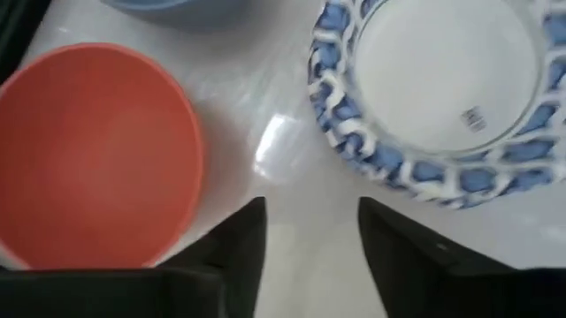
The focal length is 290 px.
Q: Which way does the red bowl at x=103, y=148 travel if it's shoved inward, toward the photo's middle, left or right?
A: Right
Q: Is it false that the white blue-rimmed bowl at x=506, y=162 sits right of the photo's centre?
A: No
